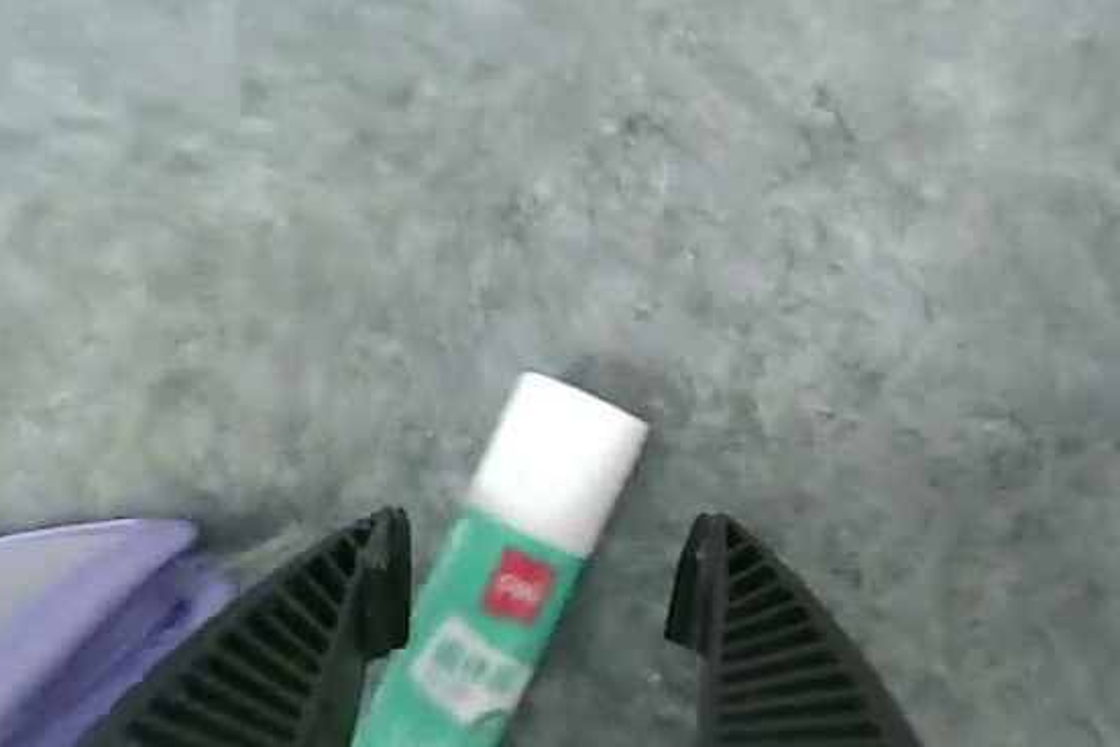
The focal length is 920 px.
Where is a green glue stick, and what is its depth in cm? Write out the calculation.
Position in the image: (556, 465)
Opposite edges: (414, 614), (534, 671)
Span in the image = sqrt((534 - 414)^2 + (671 - 614)^2) = 133 px
Physical span ≈ 1.9 cm
Depth = focal length * physical span / span in the image = 920 * 1.9 / 133 = 13.1 cm
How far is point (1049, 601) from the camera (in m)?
0.127
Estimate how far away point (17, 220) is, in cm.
18.1
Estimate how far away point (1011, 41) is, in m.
0.141
